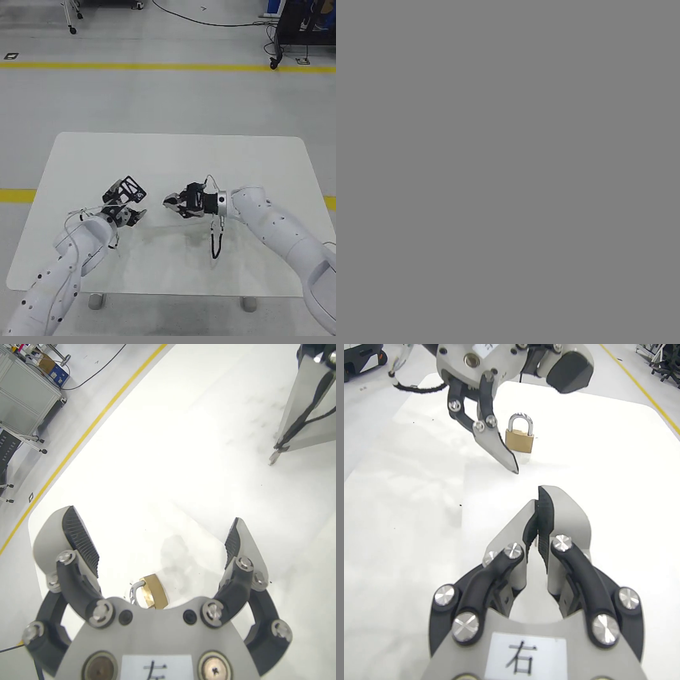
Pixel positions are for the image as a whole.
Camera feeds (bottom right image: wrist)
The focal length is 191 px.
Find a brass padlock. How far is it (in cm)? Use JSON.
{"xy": [519, 436], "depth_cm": 29.8}
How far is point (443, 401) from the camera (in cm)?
38.6
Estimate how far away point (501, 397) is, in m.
0.424
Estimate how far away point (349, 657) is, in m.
0.131
